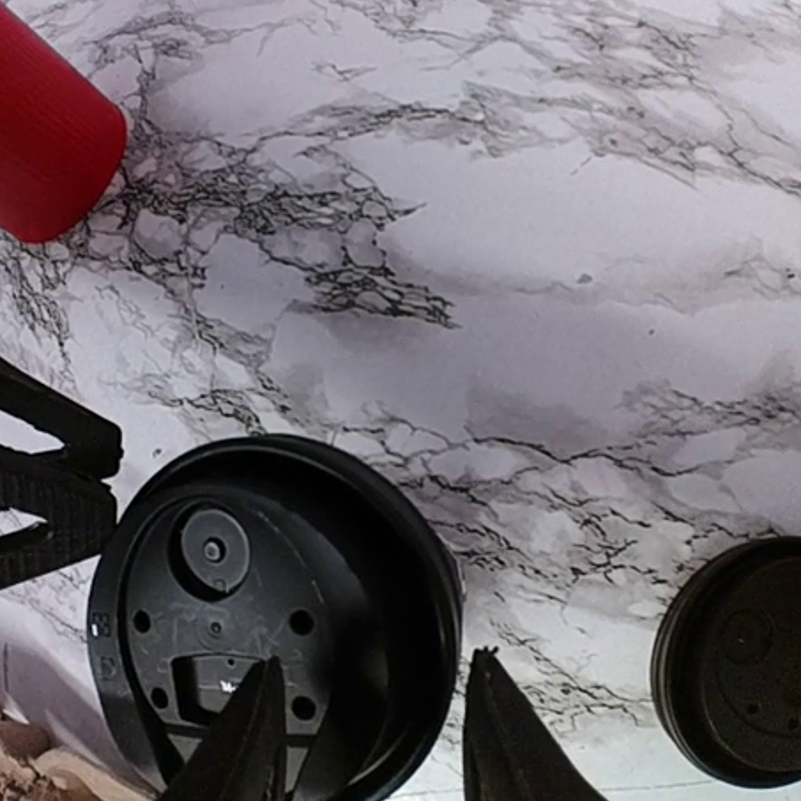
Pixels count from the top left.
Would the black lid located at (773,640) be on the right or left hand side of a person facing the camera head-on?
Left
Between the claim that the red cup is further left than the black lid and the claim that the black lid is further left than the red cup, which is correct, the second claim or the first claim?
The first claim
If the two objects were actually the same size, which would look bigger in the image, the black lid or the red cup?
The black lid
If the two objects were slid sideways until they lined up along the camera's line of sight, which would block the other from view, the black lid or the red cup?
The black lid
If you cut the picture in two and binned the half without the red cup, which half, right or left, did you bin?
Right
If a waterline drawn on the image rose steadily from its bottom edge, which of the red cup or the black lid would it reach last?
The red cup
